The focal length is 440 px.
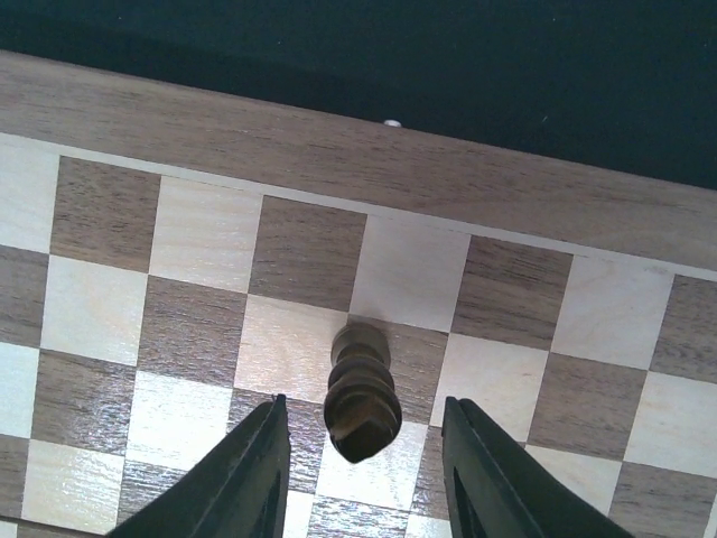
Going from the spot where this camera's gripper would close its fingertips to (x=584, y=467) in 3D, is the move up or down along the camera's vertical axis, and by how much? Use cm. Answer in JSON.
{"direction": "down", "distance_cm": 2.8}

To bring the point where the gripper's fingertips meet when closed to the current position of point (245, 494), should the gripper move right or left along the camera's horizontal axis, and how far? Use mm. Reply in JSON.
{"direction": "left", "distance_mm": 19}

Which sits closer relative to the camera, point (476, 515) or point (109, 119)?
point (476, 515)

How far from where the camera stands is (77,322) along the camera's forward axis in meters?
0.133

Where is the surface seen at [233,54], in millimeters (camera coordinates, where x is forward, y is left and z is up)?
(145, 40, 72)

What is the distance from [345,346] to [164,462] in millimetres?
71

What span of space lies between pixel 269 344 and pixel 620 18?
0.503 ft

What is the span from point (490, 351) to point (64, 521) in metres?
0.147

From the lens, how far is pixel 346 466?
0.447ft

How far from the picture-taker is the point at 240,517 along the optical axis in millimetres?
64

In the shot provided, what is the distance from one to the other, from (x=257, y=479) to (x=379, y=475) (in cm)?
7.6

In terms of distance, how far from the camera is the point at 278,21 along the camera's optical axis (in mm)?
144

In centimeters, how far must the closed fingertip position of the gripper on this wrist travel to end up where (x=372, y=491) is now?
5.5

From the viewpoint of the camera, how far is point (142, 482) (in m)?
0.138

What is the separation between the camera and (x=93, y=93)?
0.408ft

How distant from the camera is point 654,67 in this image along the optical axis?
0.468 feet

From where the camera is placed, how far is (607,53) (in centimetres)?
14.3

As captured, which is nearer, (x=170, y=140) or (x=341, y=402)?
(x=341, y=402)

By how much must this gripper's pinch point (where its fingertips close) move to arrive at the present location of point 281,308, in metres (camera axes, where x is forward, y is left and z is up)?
(0.035, 0.024, 0.022)

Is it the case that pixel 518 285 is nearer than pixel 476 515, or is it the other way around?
pixel 476 515

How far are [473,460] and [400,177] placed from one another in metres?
0.079

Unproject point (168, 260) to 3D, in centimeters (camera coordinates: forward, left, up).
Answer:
(13.0, 5.5, 0.3)

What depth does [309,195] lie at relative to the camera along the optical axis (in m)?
0.127

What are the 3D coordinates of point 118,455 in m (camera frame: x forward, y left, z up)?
(0.137, 0.075, -0.059)

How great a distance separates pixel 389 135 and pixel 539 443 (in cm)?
10.3
